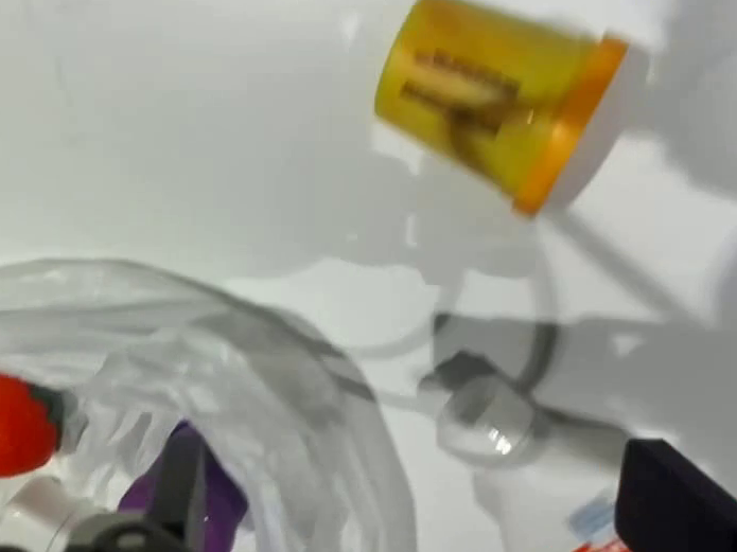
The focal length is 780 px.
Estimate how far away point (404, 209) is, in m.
0.268
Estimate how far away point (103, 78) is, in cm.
27.8
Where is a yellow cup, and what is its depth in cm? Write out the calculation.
Position in the image: (492, 86)
Endpoints: (398, 33), (581, 132)
Span in the image = √((581 - 398)² + (132 - 33)²) = 208 px
True span ≈ 5.6 cm
Distance from the camera = focal length · true span / span in the image = 780 · 5.6 / 208 = 21.0 cm
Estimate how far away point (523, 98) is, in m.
0.202
